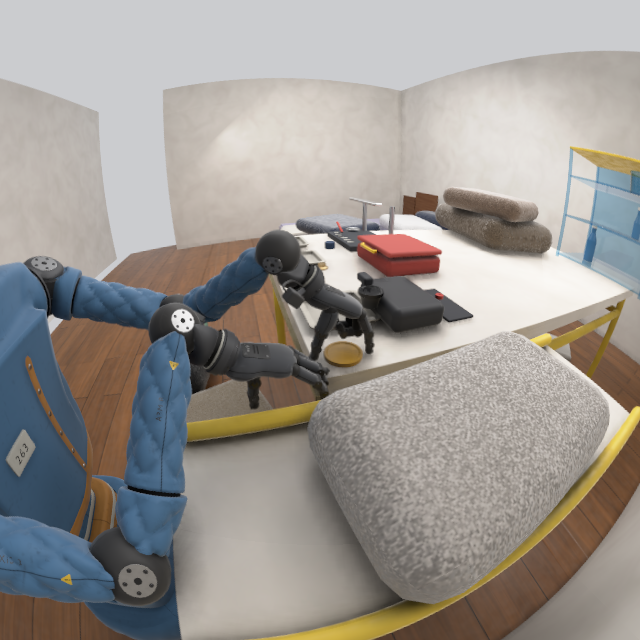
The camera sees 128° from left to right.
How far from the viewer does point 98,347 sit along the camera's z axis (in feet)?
6.245

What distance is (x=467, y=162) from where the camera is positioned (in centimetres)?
327.9

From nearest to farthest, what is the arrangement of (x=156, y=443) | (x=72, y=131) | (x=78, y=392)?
1. (x=156, y=443)
2. (x=78, y=392)
3. (x=72, y=131)

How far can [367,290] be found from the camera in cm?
64.6

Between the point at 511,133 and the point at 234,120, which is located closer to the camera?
the point at 511,133

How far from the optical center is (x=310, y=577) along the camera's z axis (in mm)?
226

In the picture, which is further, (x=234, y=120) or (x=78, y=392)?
(x=234, y=120)

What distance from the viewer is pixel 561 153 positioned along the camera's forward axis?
1.867 meters

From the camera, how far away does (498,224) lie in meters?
1.183

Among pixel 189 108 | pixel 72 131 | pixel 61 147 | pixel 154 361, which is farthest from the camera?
pixel 189 108

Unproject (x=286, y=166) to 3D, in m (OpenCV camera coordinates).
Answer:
(-0.573, -2.628, 4.400)

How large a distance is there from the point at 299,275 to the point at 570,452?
45.0cm

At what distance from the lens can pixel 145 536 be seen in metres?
0.185

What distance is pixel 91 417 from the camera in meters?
1.263

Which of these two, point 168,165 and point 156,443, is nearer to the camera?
point 156,443

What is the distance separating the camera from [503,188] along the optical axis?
282.1cm

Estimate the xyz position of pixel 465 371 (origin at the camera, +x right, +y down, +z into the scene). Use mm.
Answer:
(200, 71, 354)

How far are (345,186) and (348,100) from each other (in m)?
1.671

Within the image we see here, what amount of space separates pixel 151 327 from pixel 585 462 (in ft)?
1.894

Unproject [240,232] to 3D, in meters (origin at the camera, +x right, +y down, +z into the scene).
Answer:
(-1.395, -1.536, 4.738)

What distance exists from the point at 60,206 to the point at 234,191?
283.4cm

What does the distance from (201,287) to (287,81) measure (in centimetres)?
504.4

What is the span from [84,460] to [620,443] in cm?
102.4
